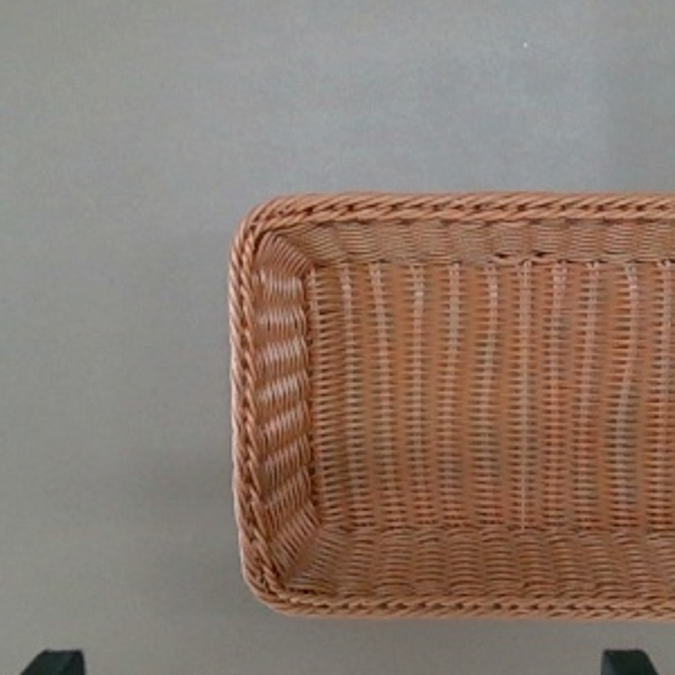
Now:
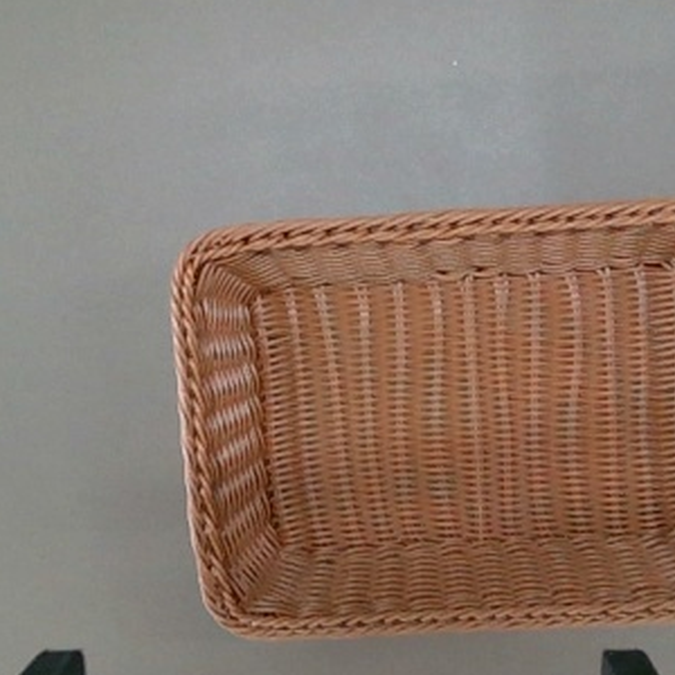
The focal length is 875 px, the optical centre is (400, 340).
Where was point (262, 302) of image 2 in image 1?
[315, 276]
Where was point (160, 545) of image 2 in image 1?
[196, 516]
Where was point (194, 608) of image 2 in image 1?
[231, 583]
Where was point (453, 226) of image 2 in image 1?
[521, 208]
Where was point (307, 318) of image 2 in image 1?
[360, 294]
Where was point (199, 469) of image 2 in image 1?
[247, 440]
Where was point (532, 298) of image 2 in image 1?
[589, 287]
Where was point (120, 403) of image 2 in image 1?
[163, 370]
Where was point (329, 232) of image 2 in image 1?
[395, 207]
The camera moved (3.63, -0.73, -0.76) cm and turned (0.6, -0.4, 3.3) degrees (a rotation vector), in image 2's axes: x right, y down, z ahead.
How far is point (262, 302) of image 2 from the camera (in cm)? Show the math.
Same point in image 1: (315, 276)
Lens distortion: small
Without the rotation = (315, 276) rotated by (-0.6, 0.4, -3.3) degrees = (318, 290)
Shift in x = 318 - 262 = 56 px
Pixels from centre = 318 - 400 = -82 px
Depth = (focal length * move right - pixels from centre * move ahead) / shift = (875 * 3.63 - (-82) * (-0.76)) / 56 = (3176.25 - 62.32) / 56 = 3113.93 / 56 = 55.6 cm
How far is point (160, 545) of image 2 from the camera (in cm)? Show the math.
Same point in image 1: (196, 516)
Lens distortion: small
Without the rotation = (196, 516) rotated by (-0.6, 0.4, -3.3) degrees = (213, 537)
Shift in x = 213 - 160 = 53 px
Pixels from centre = 213 - 400 = -187 px
Depth = (focal length * move right - pixels from centre * move ahead) / shift = (875 * 3.63 - (-187) * (-0.76)) / 53 = (3176.25 - 142.12) / 53 = 3034.13 / 53 = 57.2 cm
